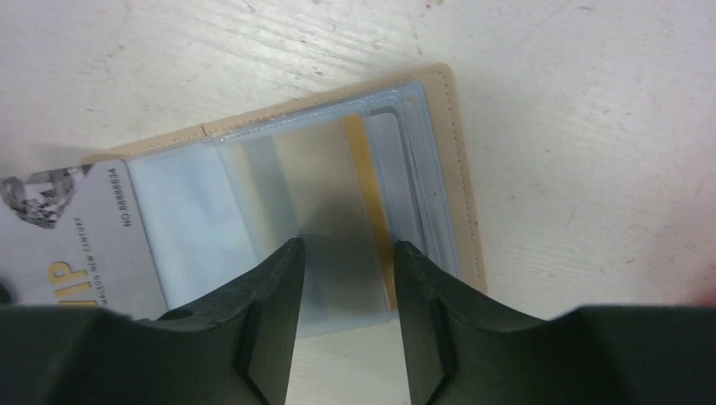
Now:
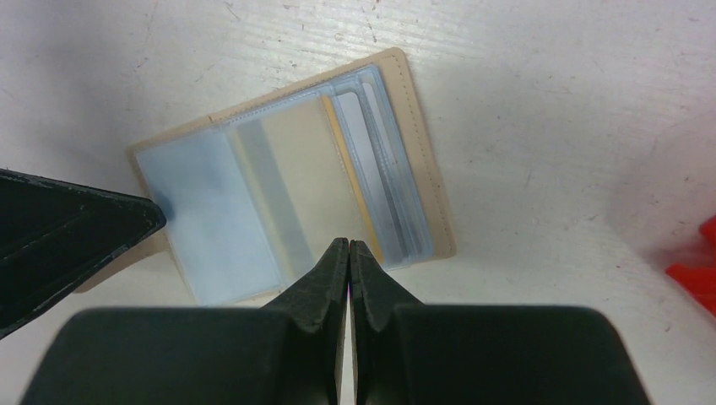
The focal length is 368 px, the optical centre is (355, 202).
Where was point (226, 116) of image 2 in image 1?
[226, 127]
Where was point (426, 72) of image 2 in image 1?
[475, 94]
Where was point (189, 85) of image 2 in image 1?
[179, 86]
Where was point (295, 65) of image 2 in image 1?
[320, 72]
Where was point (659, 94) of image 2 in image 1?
[711, 138]
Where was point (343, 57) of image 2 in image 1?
[379, 69]
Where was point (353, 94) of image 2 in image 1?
[391, 114]
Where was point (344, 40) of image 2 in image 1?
[384, 49]
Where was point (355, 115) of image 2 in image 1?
[389, 137]
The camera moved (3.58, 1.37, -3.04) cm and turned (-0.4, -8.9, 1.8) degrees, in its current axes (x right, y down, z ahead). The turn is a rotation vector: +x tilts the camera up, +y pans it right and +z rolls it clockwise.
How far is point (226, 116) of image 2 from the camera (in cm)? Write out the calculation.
Same point in image 1: (226, 127)
Lens distortion: small
Without the rotation = (226, 127) rotated by (0.4, 8.9, -1.8) degrees = (285, 131)
Parallax in x = 285 − 226 = 59 px
Pixels from centre = 285 − 355 = -70 px
Depth = (focal length × move right − pixels from centre × move ahead) / parallax = (368 × 3.58 − (-70) × (-3.04)) / 59 = (1317.44 − 212.8) / 59 = 1104.64 / 59 = 18.7 cm
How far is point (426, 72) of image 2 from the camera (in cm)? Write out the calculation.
Same point in image 1: (475, 94)
Lens distortion: small
Without the rotation = (475, 94) rotated by (0.4, 8.9, -1.8) degrees = (539, 79)
Parallax in x = 539 − 426 = 113 px
Pixels from centre = 539 − 355 = 184 px
Depth = (focal length × move right − pixels from centre × move ahead) / parallax = (368 × 3.58 − 184 × (-3.04)) / 113 = (1317.44 − (-559.36)) / 113 = 1876.8 / 113 = 16.6 cm
